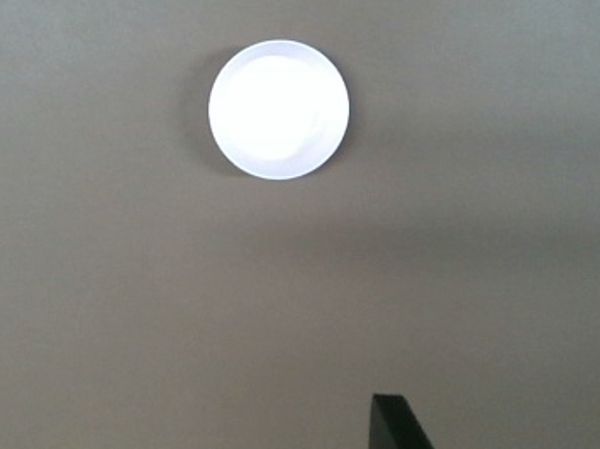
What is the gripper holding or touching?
Nothing visible

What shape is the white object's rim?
Round, like a circle

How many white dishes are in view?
There is one white dish in view.

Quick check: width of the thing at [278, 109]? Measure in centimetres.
13 centimetres.

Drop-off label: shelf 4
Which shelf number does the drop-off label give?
The label gives shelf 4.

